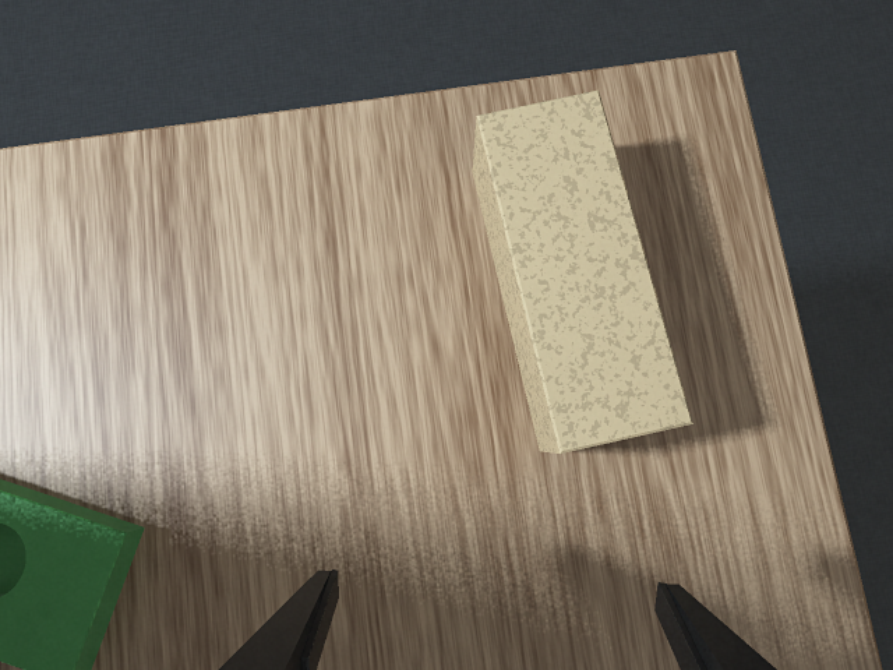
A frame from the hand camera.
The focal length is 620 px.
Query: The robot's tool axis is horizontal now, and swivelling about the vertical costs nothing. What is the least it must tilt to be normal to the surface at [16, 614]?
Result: 90°
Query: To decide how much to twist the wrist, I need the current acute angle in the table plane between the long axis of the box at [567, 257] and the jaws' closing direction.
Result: 76°
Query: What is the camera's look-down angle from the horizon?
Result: 81°
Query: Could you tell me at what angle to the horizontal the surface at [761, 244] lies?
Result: 0°
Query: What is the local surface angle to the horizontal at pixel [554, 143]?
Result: 0°
